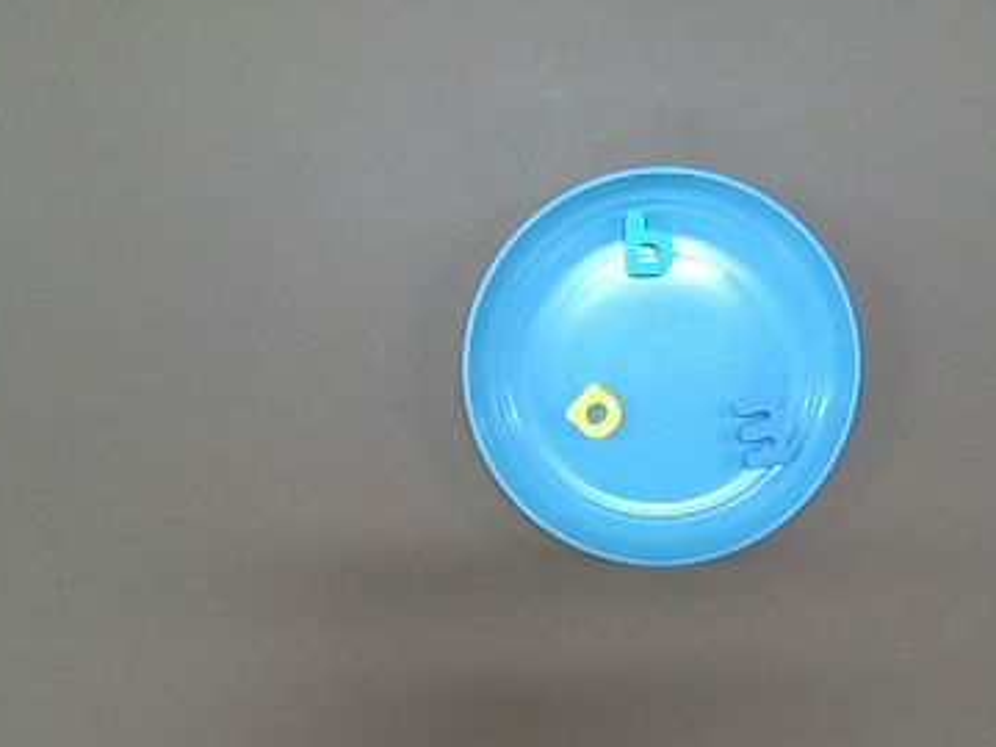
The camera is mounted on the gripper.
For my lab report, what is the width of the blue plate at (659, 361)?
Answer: 19.6 centimeters
